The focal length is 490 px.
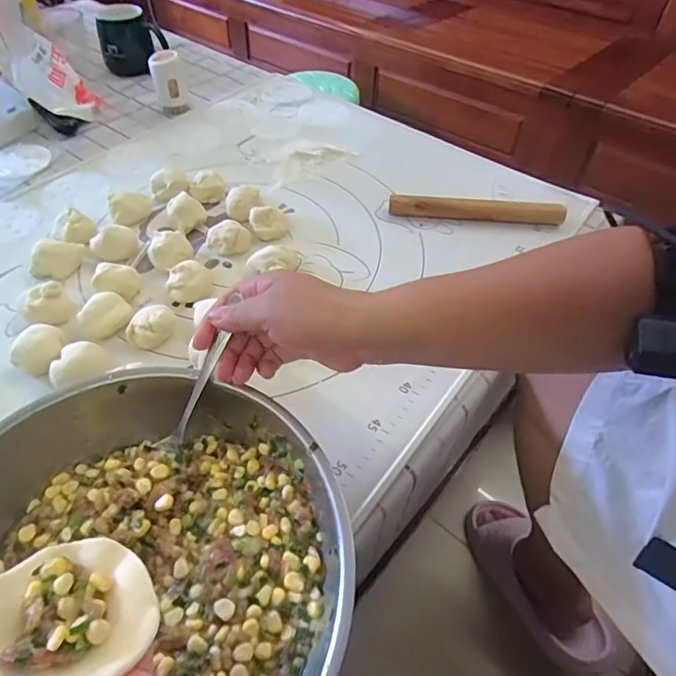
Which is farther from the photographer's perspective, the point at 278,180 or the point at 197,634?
the point at 278,180

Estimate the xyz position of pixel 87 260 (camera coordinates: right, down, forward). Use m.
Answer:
(-0.286, -0.088, 0.552)

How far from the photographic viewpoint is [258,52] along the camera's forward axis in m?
1.69

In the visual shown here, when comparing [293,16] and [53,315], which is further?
[293,16]

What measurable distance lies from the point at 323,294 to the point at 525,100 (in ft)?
3.61

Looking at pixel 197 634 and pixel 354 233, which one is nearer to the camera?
pixel 197 634

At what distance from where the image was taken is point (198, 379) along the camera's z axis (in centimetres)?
36.1

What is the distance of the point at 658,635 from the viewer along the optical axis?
38.4 centimetres

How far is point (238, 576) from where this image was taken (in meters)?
0.31

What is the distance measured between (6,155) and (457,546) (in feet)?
2.98

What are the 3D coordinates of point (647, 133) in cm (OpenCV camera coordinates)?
(65.8, -43.6, 107.0)

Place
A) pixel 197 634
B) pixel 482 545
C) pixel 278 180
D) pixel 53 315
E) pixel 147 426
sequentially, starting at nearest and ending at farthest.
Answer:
pixel 197 634, pixel 147 426, pixel 53 315, pixel 278 180, pixel 482 545

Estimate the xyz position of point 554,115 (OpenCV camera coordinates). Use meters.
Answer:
(0.498, -0.513, 1.145)

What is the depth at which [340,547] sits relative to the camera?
29.9 cm

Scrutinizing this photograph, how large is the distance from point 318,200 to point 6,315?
383 mm

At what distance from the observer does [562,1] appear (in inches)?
57.54

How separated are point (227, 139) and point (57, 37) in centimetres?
47.2

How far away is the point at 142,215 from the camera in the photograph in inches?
23.47

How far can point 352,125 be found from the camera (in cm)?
77.9

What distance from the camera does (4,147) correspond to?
691 millimetres

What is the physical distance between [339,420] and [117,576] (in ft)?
0.72

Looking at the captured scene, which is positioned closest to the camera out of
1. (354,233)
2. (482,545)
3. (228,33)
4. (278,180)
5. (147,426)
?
(147,426)

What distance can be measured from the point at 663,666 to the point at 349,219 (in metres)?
0.51
